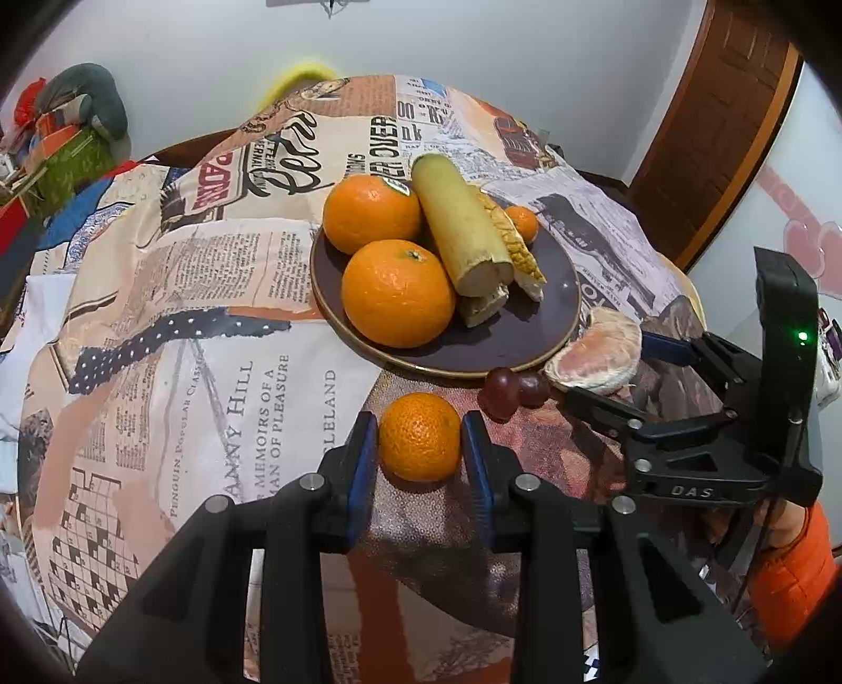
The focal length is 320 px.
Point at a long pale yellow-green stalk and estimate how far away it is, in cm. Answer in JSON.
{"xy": [472, 250], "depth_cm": 14.8}
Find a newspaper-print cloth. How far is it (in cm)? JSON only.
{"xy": [194, 373], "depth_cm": 14.2}
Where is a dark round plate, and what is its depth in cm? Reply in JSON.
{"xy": [524, 333], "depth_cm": 20.2}
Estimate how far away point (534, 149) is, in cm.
45.8
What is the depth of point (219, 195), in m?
0.24
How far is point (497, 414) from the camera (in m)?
0.16
